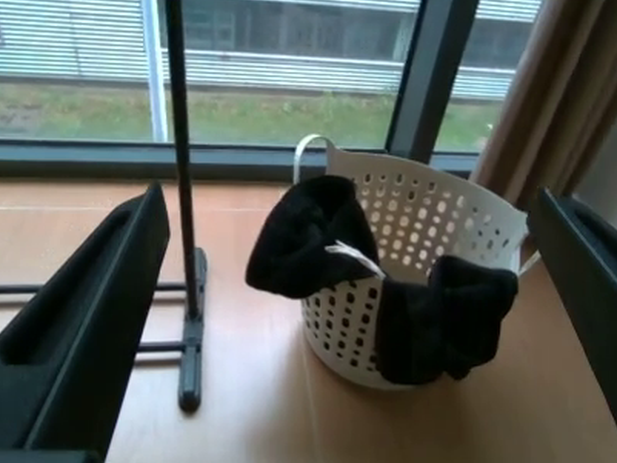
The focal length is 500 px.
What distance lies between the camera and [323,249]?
0.655 metres

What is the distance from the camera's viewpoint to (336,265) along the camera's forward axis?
648 millimetres

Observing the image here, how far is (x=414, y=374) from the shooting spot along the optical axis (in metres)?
0.679

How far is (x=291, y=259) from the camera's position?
666mm

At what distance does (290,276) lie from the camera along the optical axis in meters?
0.665
